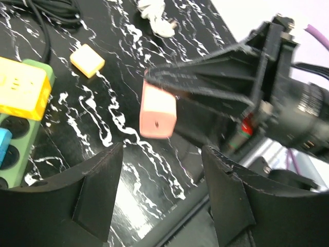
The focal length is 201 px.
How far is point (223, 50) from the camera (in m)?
0.165
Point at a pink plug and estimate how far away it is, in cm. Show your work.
Position in the image: (157, 116)
Opposite edges: (140, 108), (175, 112)
Span in pixels = sqrt((175 - 140)**2 + (112 - 108)**2) = 35 px
True span ~ 2.7 cm
Distance from the camera = focal length * true span / span in pixels = 201 * 2.7 / 35 = 15.5 cm
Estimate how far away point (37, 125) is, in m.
0.318
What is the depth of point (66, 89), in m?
0.358
